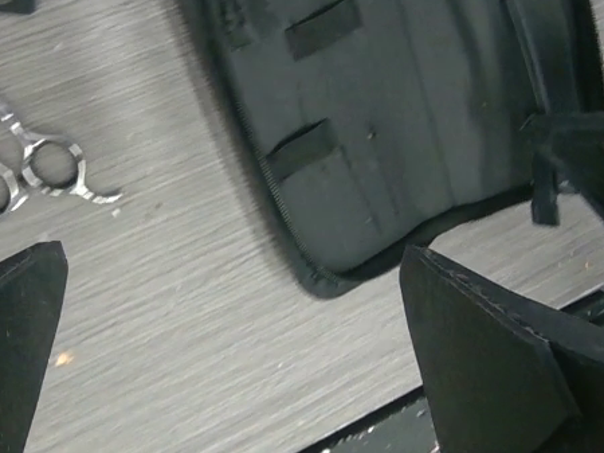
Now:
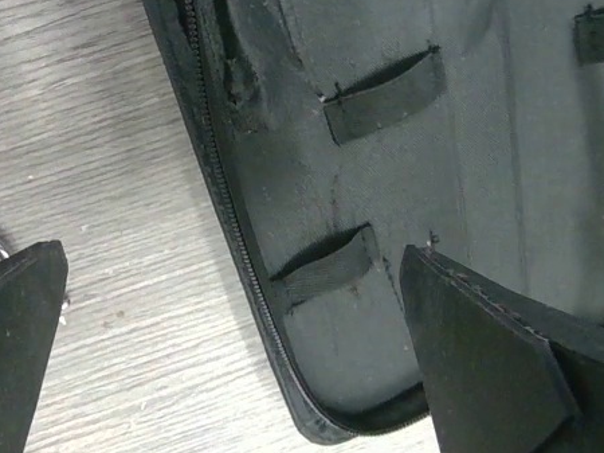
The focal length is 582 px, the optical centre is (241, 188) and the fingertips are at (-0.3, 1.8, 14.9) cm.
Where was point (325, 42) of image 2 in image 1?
out of view
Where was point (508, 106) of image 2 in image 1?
[404, 30]
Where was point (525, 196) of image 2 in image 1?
[429, 95]
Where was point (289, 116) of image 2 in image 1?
[264, 38]
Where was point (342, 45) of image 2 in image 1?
out of view
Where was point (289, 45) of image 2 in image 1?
out of view
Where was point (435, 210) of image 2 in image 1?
[370, 108]
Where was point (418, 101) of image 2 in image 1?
[345, 29]
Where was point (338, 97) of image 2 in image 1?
[293, 27]
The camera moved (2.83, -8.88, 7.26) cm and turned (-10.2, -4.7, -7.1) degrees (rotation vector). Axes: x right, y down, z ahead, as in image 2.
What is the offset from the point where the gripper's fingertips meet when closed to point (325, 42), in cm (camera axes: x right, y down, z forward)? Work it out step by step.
Same point in image 1: out of view, so can't triangulate
Depth ≈ 17.2 cm
Right of the camera = (x - centre x) · depth / focal length = (325 - 241) · 17.2 / 582 = 2.5 cm
Down from the camera = (y - centre y) · depth / focal length = (42 - 188) · 17.2 / 582 = -4.3 cm
Offset = (right, down, depth) - fingertips = (2.5, -4.3, 17.2) - (-0.3, 1.8, 14.9) = (2.8, -6.1, 2.3) cm
Between the fingers? no
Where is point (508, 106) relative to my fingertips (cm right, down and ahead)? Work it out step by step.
Same point in image 1: (404, 30)
Lens distortion: small
Corrected for the turn = (404, 30) rotated by (10.2, 4.7, 7.1) degrees = (497, -67)
Parallax in y = -67 - 106 = -173 px
Pixels from centre = -67 - 188 = -255 px
Depth = (focal length · move down - pixels from centre · move ahead) / parallax = (582 · (-8.88) - (-255) · 7.26) / (-173) = (-5168.16 - (-1851.3)) / (-173) = -3316.86 / (-173) = 19.2 cm
Right of the camera = (x - centre x) · depth / focal length = (508 - 241) · 19.2 / 582 = 8.8 cm
Down from the camera = (y - centre y) · depth / focal length = (106 - 188) · 19.2 / 582 = -2.7 cm
Offset = (right, down, depth) - fingertips = (8.8, -2.7, 19.2) - (-0.3, 1.8, 14.9) = (9.1, -4.5, 4.3) cm
Between the fingers? no
